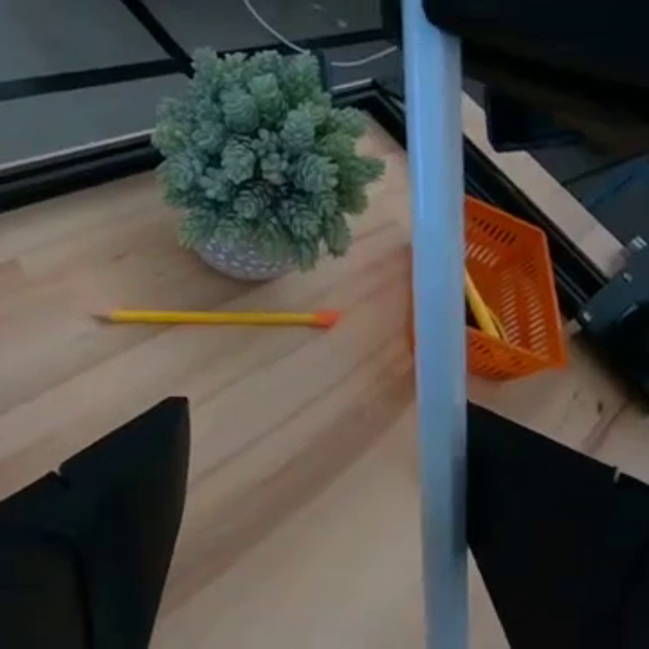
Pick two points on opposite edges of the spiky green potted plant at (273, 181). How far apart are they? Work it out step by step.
True size ≈ 13.7 cm
Opposite edges: (240, 55), (297, 267)
Size in pixels = √((297 − 240)² + (267 − 55)²) = 220 px
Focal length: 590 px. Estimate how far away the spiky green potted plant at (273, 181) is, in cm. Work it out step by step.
Distance = focal length × true size / size in pixels = 590 × 13.7 / 220 = 36.7 cm
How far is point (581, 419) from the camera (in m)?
0.496
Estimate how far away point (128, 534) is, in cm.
7.4
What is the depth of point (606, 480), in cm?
7.2
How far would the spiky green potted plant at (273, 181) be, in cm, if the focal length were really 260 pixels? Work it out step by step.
Distance = focal length × true size / size in pixels = 260 × 13.7 / 220 = 16.2 cm
